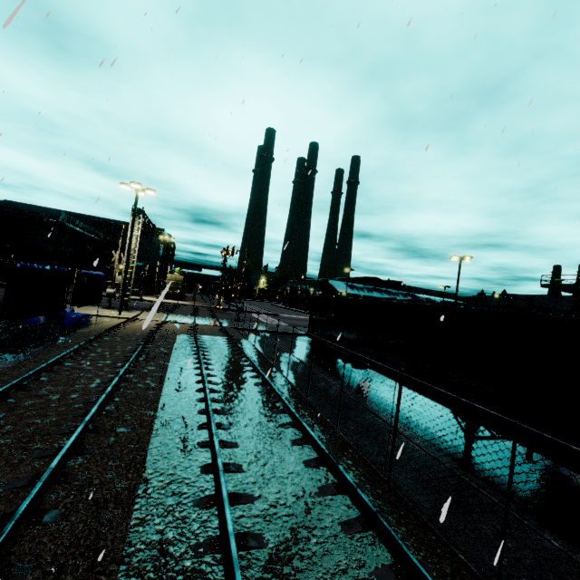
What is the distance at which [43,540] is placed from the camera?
330cm

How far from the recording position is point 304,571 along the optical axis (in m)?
3.38

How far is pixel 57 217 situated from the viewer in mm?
40750

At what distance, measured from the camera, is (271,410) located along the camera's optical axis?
790cm

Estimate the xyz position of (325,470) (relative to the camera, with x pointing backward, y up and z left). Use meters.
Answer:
(-5.41, -3.37, -0.67)

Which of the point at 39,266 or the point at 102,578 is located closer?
the point at 102,578

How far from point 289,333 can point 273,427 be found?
18.6 metres

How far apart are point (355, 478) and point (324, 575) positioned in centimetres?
208

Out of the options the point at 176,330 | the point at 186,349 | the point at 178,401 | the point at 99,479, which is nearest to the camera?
the point at 99,479

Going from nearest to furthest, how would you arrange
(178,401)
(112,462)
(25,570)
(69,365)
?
1. (25,570)
2. (112,462)
3. (178,401)
4. (69,365)

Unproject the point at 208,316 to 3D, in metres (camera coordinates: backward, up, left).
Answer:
(-30.70, -2.83, 8.59)

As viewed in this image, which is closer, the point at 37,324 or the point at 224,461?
the point at 224,461

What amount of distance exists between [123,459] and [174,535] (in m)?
1.99

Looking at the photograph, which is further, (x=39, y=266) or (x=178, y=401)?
(x=39, y=266)

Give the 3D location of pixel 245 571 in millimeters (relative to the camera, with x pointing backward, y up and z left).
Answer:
(-3275, -3178, 507)

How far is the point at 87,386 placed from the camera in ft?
25.7

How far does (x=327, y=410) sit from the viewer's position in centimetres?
927

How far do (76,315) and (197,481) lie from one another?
18.7m

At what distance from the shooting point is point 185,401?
305 inches

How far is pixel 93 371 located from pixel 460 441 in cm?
1139

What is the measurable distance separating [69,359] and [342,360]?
13.6m

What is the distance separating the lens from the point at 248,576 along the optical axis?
3.21 metres

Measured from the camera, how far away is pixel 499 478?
22.4ft
